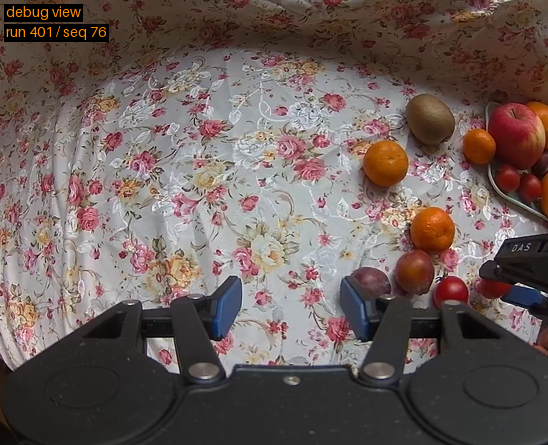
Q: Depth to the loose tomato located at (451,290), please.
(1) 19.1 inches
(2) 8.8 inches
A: 2
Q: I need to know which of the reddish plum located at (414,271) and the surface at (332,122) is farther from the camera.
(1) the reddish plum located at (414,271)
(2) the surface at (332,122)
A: 2
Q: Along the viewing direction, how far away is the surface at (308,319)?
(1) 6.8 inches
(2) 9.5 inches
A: 2
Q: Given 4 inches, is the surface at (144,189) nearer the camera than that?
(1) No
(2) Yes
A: 1
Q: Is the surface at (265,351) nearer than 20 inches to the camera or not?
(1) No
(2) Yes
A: 2
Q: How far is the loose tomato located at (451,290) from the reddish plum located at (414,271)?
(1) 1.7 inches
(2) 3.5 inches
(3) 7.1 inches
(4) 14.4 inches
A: 1
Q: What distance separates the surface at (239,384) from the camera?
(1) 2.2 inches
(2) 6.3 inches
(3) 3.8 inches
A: 1
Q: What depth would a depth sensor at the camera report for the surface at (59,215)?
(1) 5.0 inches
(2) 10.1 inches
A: 2
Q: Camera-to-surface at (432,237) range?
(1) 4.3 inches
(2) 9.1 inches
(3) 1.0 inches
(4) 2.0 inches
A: 2
